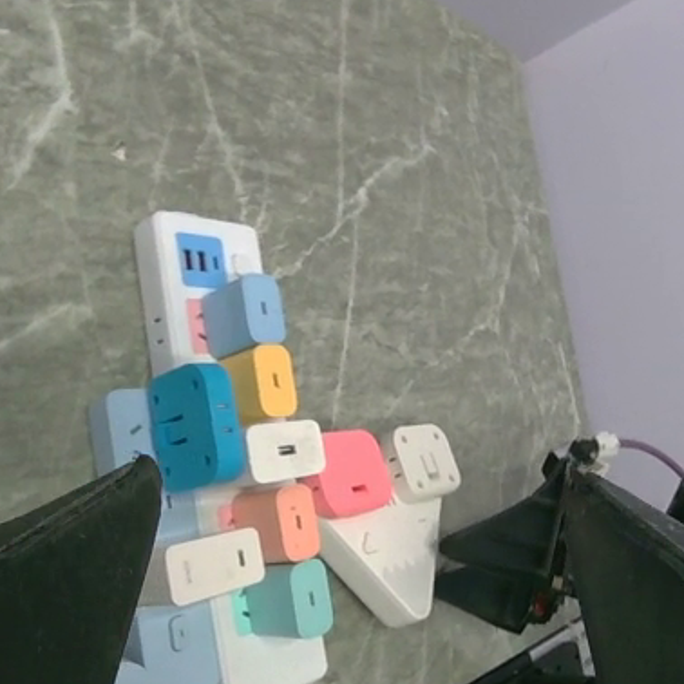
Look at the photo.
### What left-right shift would put the TCP in line with the white plug at (192, 572)? (Unit: inches) Tell me briefly.
I'd say 3.4 inches to the left.

### Tell me the distance from the viewpoint to the white plug at (192, 572). (Unit: inches) Tell me briefly.
About 13.1 inches.

### How far across, left or right, is the yellow plug at (259, 370) from the jaws? (Unit: inches) Tell me briefly.
About 2.7 inches to the left, I think.

### Tell me the along-axis distance from the gripper's tips to the yellow plug at (259, 370). (Unit: inches) Tell me briefly.
Roughly 7.3 inches.

